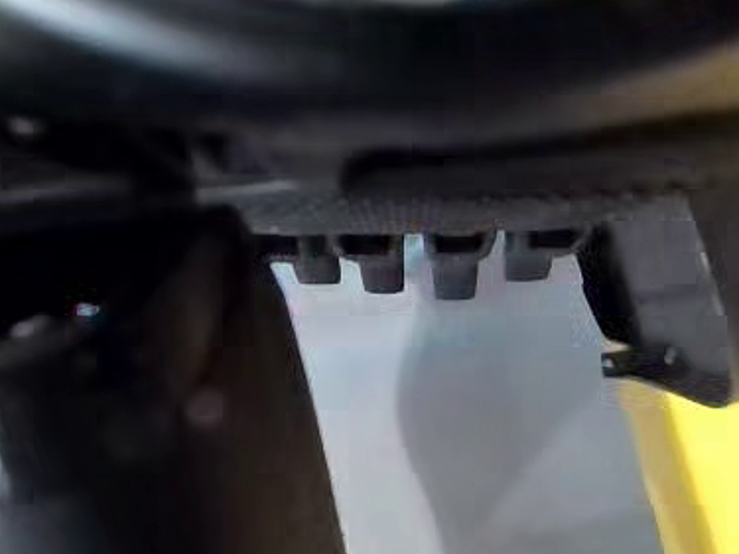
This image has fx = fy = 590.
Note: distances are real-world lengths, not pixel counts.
The distance of the spot at pixel (188, 62) from the spot at pixel (261, 533) is about 45 mm.
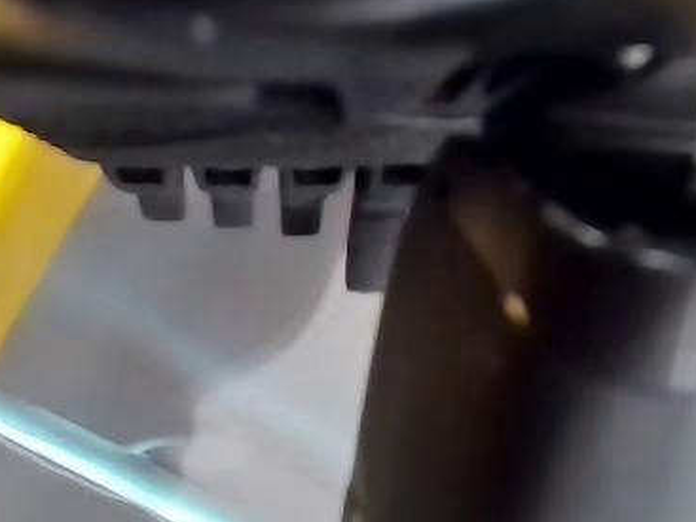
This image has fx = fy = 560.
The distance of the spot at pixel (385, 384) from the spot at pixel (175, 401) is about 514 mm.
